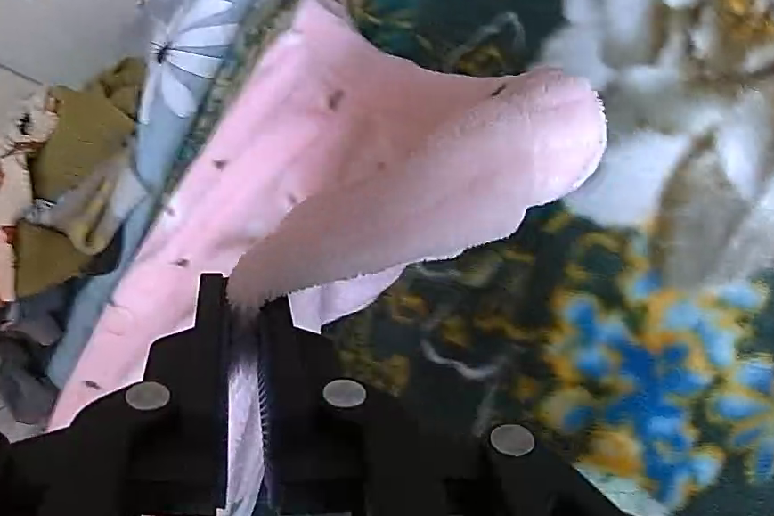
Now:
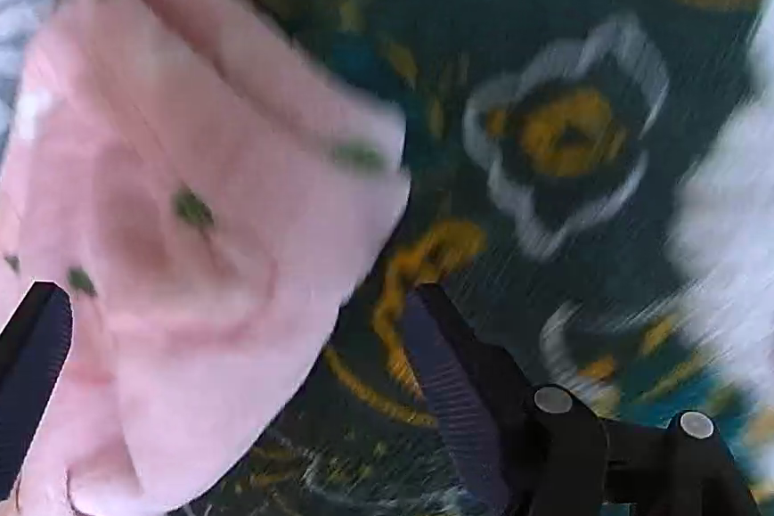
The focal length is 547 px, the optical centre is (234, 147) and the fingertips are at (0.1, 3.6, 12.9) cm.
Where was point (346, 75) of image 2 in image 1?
[411, 59]
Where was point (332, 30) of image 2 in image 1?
[394, 33]
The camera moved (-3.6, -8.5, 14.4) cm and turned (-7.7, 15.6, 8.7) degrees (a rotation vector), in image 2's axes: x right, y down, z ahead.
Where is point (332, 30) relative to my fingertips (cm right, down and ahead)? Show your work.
In image 1: (394, 33)
Lens distortion: too large to triangulate
Depth by eye ≈ 18.1 cm
Right of the camera = (x − centre x) × depth / focal length = (332 − 234) × 18.1 / 547 = 3.2 cm
Down from the camera = (y − centre y) × depth / focal length = (30 − 147) × 18.1 / 547 = -3.9 cm
Offset = (right, down, depth) − fingertips = (3.2, -3.9, 18.1) − (0.1, 3.6, 12.9) = (3.1, -7.5, 5.2) cm
Is that point where the fingertips would close? no
